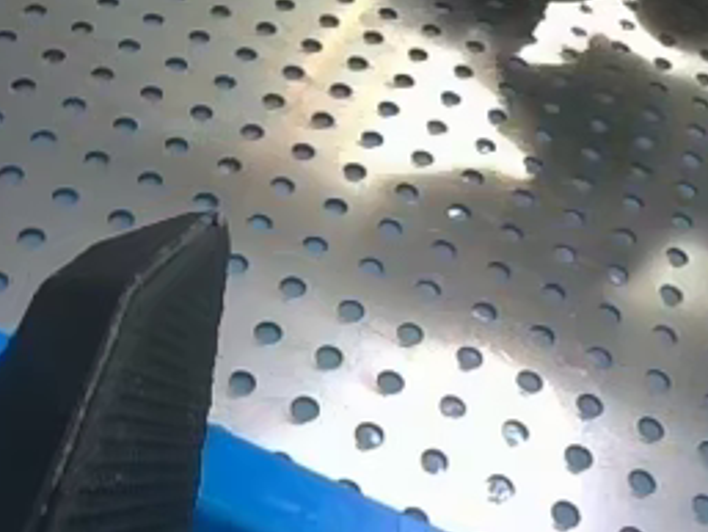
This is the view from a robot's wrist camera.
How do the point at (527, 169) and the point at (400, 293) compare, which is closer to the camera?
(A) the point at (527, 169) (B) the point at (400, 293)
(B) the point at (400, 293)

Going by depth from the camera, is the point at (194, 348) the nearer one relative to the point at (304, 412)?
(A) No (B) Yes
(B) Yes

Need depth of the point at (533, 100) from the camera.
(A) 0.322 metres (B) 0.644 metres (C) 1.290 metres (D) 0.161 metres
(A) 0.322 metres

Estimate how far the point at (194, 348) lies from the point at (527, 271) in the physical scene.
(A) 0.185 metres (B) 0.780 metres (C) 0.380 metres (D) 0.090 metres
(A) 0.185 metres

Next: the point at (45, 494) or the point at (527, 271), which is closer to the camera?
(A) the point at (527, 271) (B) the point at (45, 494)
(B) the point at (45, 494)

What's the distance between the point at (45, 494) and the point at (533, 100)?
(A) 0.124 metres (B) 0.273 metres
(B) 0.273 metres

